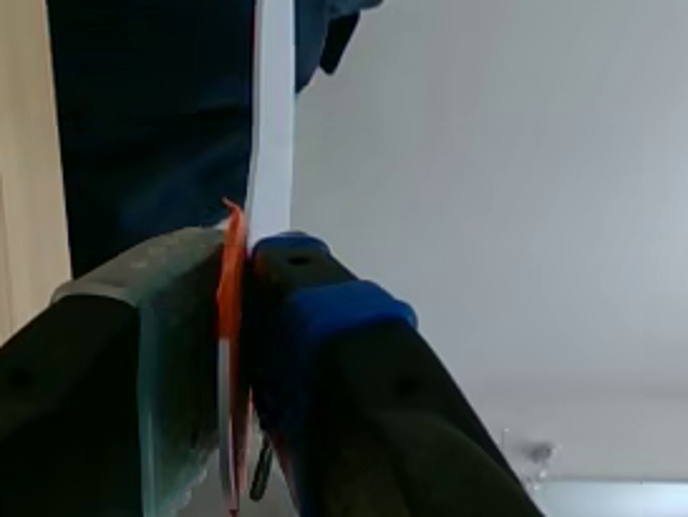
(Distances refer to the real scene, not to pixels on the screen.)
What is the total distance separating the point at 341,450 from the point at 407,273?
187.7 centimetres

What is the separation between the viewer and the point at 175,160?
0.60 m

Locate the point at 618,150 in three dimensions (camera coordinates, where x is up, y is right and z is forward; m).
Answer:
(0.169, 0.426, 1.532)

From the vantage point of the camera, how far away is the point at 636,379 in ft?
7.71

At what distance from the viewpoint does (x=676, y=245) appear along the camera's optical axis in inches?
70.18

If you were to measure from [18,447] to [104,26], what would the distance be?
482 millimetres

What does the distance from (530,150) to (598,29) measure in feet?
0.97

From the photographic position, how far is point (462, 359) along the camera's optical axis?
2324 millimetres

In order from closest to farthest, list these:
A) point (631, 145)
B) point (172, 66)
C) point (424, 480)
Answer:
point (424, 480), point (172, 66), point (631, 145)

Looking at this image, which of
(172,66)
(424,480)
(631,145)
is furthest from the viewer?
(631,145)

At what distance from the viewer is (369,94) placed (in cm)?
145.7

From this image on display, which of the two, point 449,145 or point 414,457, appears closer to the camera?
point 414,457

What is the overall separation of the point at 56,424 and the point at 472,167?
5.103 ft

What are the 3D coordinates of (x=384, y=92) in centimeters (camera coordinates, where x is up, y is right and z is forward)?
(24.4, 5.9, 144.7)

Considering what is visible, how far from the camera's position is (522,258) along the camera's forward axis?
1874 mm

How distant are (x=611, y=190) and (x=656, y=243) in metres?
0.21

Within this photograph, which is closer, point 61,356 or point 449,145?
point 61,356

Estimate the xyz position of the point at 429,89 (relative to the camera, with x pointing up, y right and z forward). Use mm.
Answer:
(246, 125, 1439)

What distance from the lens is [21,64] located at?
17.66 inches

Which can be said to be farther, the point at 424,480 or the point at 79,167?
the point at 79,167

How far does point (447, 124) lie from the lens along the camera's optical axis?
4.946 ft

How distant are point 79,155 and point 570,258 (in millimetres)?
1404

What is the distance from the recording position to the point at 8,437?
0.256 ft
